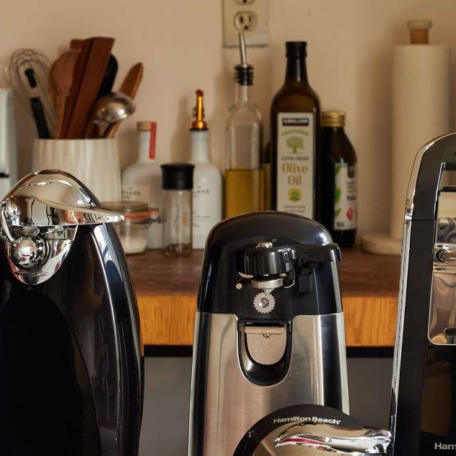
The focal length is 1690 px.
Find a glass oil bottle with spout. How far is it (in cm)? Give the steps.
Location: (244, 145)
Edges: (239, 214), (242, 32)
Span in pixels = sqrt((242 - 239)^2 + (214 - 32)^2) = 182 px
Physical span ≈ 25.8 cm
Depth = focal length * physical span / span in pixels = 1690 * 25.8 / 182 = 239.6 cm
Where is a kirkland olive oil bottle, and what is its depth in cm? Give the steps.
Location: (294, 138)
Edges: (294, 212), (296, 41)
Span in pixels = sqrt((296 - 294)^2 + (212 - 41)^2) = 171 px
Physical span ≈ 23.5 cm
Depth = focal length * physical span / span in pixels = 1690 * 23.5 / 171 = 232.3 cm
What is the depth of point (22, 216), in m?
1.31
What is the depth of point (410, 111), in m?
2.34
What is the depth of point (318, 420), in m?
1.23
